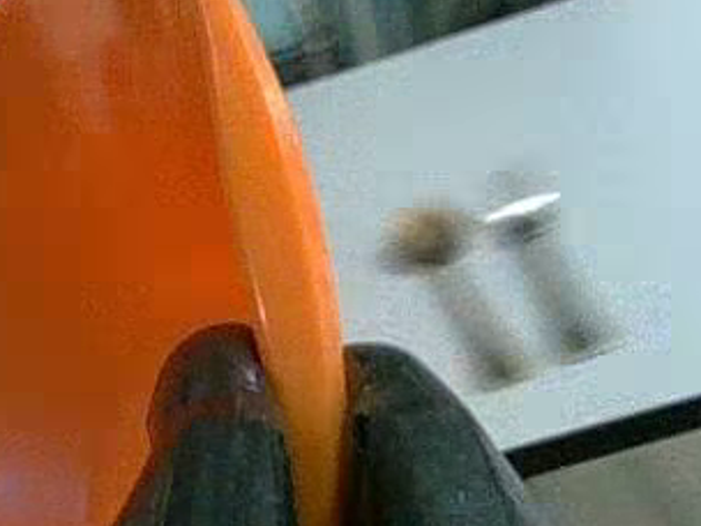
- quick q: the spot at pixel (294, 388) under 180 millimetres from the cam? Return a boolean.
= True
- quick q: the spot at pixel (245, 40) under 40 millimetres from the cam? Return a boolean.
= False
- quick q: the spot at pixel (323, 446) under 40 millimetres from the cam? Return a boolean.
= False
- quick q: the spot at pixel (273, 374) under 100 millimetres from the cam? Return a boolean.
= True
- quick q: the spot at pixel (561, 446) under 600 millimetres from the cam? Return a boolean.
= True
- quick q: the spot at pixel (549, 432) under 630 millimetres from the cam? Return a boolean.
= True
